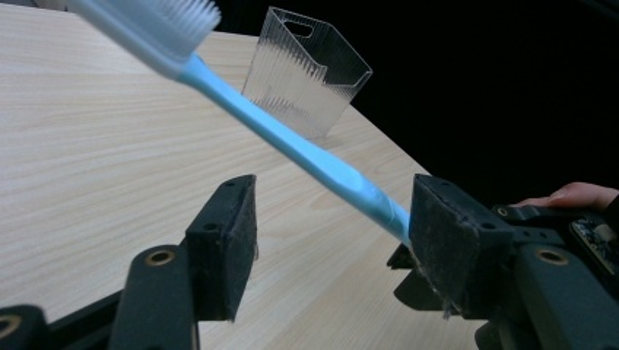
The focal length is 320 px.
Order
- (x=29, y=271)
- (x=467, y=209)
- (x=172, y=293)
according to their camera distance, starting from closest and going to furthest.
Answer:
(x=172, y=293), (x=467, y=209), (x=29, y=271)

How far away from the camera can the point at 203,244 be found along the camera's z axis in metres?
0.067

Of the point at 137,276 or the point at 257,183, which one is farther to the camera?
the point at 257,183

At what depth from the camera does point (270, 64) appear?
0.328 m

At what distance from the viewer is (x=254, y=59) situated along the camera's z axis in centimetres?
34.0

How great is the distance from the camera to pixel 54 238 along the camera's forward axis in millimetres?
180

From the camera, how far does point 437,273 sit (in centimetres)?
8.4

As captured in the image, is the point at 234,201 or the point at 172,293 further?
the point at 234,201

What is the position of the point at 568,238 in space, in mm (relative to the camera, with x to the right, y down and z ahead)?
(132, 32, 161)

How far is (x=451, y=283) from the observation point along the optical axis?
7.7 cm

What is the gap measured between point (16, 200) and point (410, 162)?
18.43 inches

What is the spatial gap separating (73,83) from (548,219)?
36.2 cm

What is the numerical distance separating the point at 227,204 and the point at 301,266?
0.187 metres

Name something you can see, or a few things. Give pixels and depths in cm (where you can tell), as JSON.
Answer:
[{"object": "bin", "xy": [307, 69], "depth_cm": 30.1}, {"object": "toothbrush", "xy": [292, 146]}]

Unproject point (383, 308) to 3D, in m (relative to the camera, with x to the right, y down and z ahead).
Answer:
(0.061, 0.111, 0.264)

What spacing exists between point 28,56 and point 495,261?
366 mm

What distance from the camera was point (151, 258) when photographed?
66 millimetres

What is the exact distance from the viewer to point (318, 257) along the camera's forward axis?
270mm
